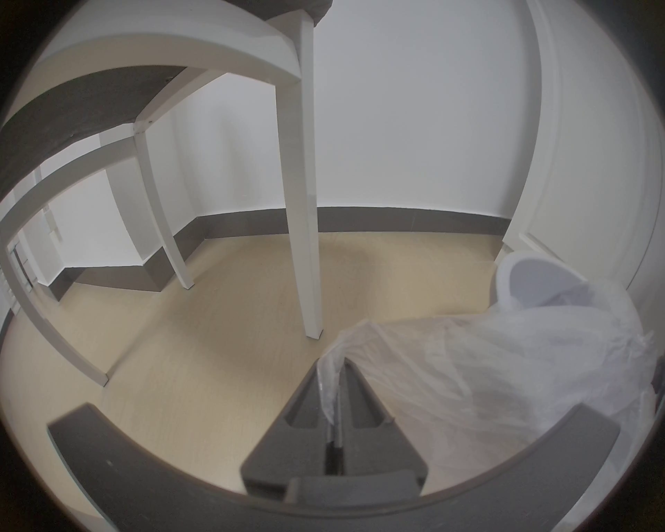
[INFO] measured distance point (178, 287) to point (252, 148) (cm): 45.2
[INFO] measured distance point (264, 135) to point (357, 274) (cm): 47.6
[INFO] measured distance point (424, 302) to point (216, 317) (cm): 46.5
